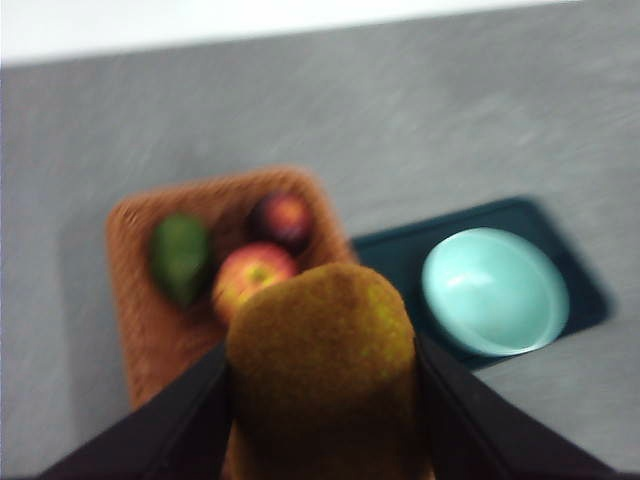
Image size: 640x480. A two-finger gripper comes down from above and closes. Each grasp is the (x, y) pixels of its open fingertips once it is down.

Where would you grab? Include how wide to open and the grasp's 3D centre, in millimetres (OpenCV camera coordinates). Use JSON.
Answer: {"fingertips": [[417, 342], [469, 310]], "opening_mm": 67, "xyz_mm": [113, 83, 440]}

